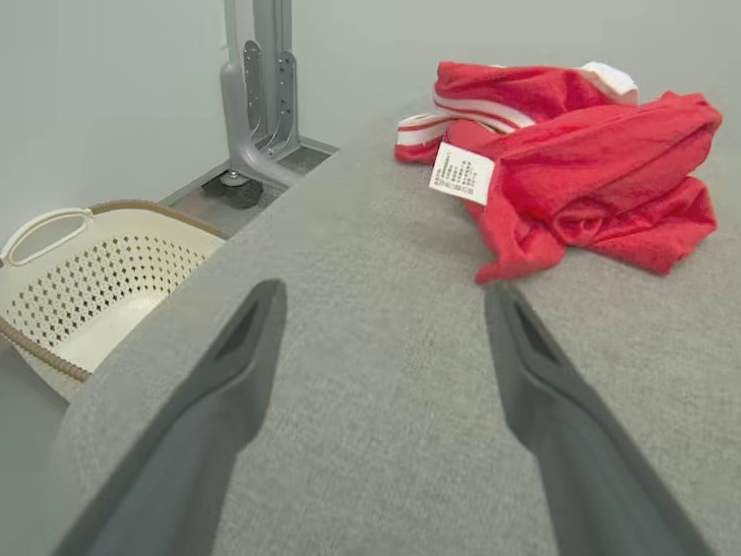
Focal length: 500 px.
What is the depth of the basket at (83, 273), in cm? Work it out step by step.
Physical size ≈ 24.9 cm
Opposite edges: (13, 345), (153, 203)
Apparent size = sqrt((153 - 13)^2 + (345 - 203)^2) = 199 px
Distance from the camera = focal length * physical size / apparent size = 500 * 24.9 / 199 = 62.6 cm
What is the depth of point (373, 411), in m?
0.212
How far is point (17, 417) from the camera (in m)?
0.580
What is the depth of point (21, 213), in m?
0.578
